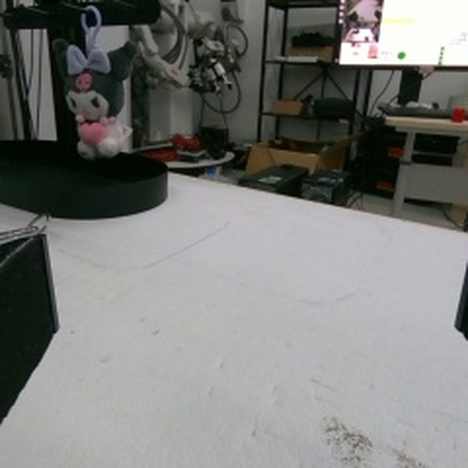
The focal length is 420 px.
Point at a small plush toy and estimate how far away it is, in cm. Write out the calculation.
Position in the image: (94, 73)
Endpoints: (89, 28), (118, 149)
Span in the image = √((118 − 89)² + (149 − 28)²) = 124 px
Real span ≈ 12.7 cm
Depth = focal length × real span ÷ span in the image = 420 × 12.7 ÷ 124 = 43.0 cm
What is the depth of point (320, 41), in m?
2.761
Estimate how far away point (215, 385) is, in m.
0.190
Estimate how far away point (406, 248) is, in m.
0.339
